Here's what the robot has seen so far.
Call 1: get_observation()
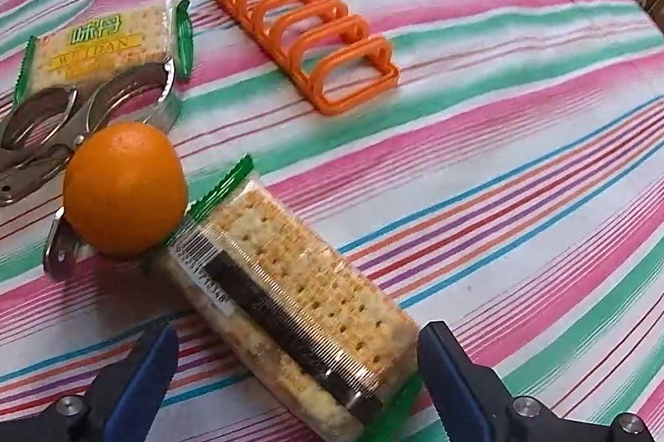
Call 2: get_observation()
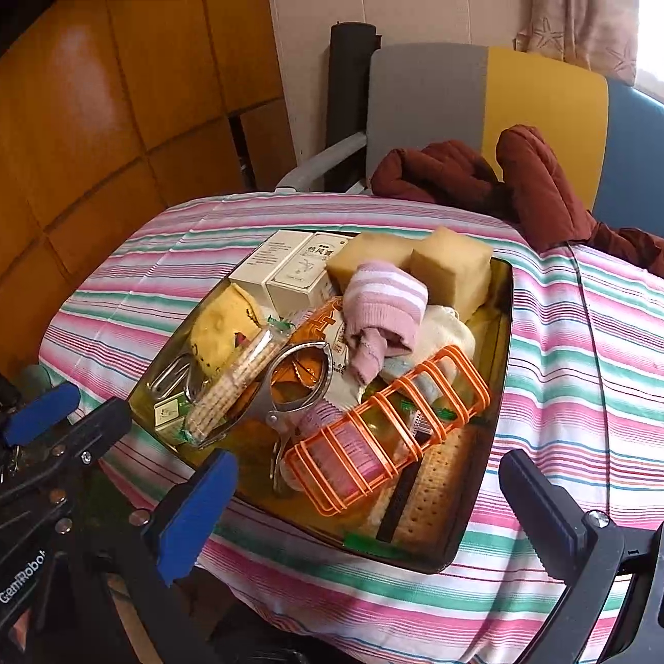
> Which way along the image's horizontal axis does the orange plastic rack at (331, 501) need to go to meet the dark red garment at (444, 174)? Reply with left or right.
right
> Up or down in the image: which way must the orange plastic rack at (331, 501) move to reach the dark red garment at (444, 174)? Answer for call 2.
up
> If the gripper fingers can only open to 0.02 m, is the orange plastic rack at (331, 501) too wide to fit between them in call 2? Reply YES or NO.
YES
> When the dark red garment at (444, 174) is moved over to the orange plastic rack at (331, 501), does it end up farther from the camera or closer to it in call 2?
closer
